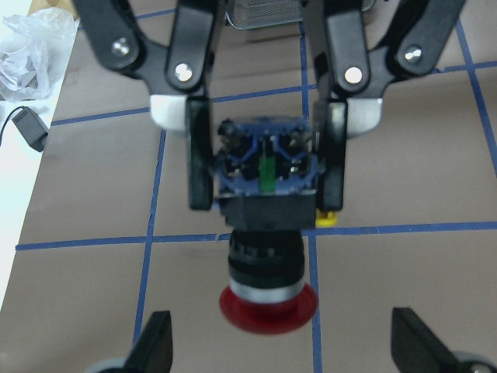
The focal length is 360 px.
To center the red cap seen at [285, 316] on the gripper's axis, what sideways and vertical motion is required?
Move 1.0 cm right and 3.3 cm down.
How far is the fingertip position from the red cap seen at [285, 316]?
Something like 7.7 cm.
